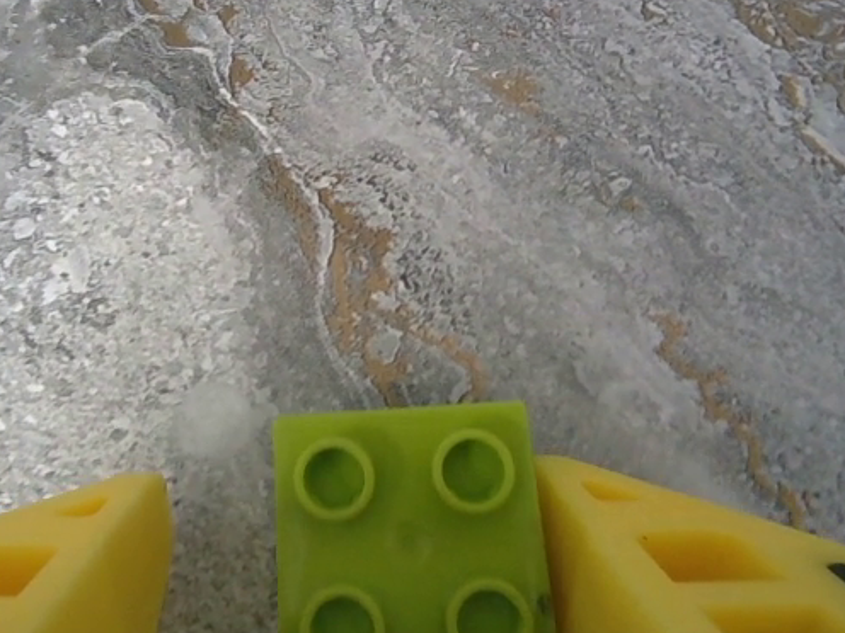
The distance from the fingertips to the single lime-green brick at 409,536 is 1.9 centimeters.
